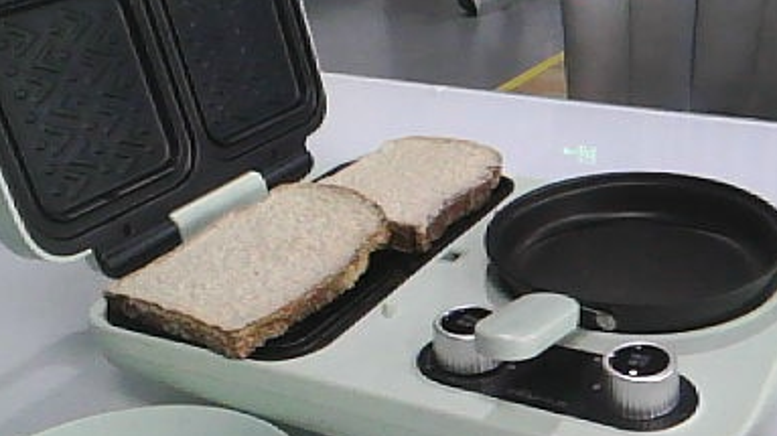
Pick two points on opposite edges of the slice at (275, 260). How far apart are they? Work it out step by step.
Physical size ≈ 13.3 cm
Endpoints: (163, 329), (371, 203)
Size in pixels = √((371 − 163)² + (329 − 203)²) = 243 px
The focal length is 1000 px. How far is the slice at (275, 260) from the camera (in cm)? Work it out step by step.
Distance = focal length × physical size / size in pixels = 1000 × 13.3 / 243 = 54.7 cm
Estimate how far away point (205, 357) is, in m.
0.486
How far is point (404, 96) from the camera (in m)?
1.027
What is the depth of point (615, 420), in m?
0.418
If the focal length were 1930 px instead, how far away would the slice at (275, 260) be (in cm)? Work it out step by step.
Distance = focal length × physical size / size in pixels = 1930 × 13.3 / 243 = 105.6 cm
